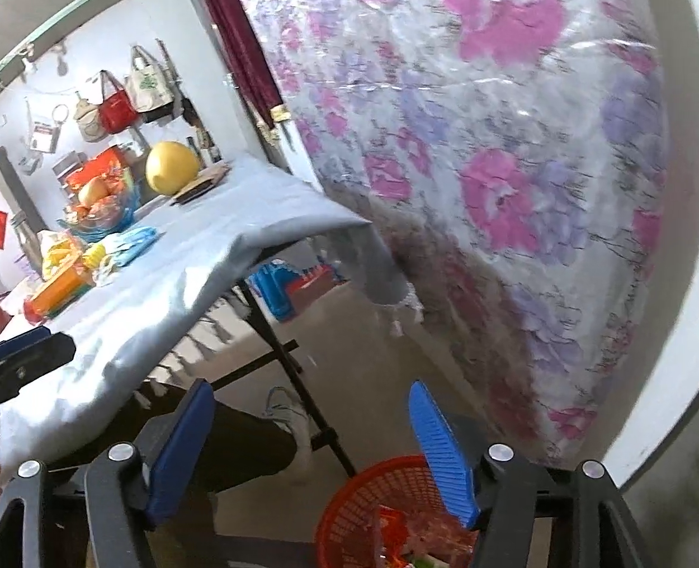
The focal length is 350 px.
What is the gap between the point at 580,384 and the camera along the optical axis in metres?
0.253

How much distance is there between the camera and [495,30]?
170 mm

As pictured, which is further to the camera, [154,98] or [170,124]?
[170,124]

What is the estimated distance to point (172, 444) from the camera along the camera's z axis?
7.4cm

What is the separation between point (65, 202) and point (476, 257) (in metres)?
2.978

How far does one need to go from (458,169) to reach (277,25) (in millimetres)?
523

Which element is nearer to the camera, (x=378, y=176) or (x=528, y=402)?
(x=528, y=402)

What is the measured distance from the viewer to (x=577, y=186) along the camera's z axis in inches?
7.05

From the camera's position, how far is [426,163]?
15.28 inches

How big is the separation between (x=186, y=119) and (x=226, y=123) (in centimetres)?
33.4

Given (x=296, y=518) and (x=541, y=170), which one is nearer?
(x=541, y=170)

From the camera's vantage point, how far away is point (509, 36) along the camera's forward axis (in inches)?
6.41

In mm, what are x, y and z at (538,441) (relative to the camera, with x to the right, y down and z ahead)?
(240, 191, 348)

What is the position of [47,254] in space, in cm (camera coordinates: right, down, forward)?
(-69.4, -7.9, 56.6)

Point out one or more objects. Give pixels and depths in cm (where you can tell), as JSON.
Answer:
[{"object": "blue stool", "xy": [278, 290], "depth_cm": 136.4}, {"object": "red mesh basket", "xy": [345, 525]}]

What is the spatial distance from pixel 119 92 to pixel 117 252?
2.418 m

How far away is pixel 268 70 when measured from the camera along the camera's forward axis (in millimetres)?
723

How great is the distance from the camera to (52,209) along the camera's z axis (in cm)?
198.5
